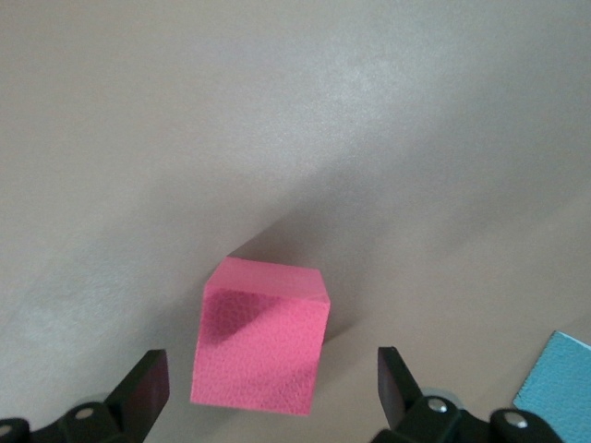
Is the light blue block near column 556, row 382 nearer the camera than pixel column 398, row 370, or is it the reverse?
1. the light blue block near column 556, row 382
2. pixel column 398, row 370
2.
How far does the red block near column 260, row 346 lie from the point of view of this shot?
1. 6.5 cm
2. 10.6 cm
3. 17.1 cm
3.
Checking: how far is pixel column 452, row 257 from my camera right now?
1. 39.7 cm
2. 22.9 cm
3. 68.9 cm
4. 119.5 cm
2.
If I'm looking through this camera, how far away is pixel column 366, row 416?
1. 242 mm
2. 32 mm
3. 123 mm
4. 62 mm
1.
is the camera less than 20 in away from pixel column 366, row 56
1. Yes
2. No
1.
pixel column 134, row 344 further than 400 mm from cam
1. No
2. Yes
1.
